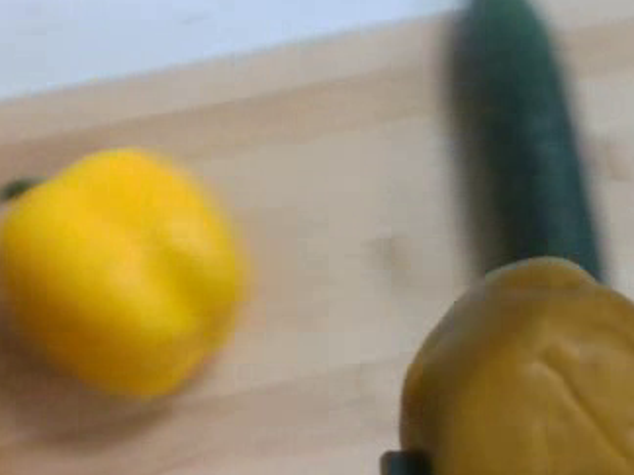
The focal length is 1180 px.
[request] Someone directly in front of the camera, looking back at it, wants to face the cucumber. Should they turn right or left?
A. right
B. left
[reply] B
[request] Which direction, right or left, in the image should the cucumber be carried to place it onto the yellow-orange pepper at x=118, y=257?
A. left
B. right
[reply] A
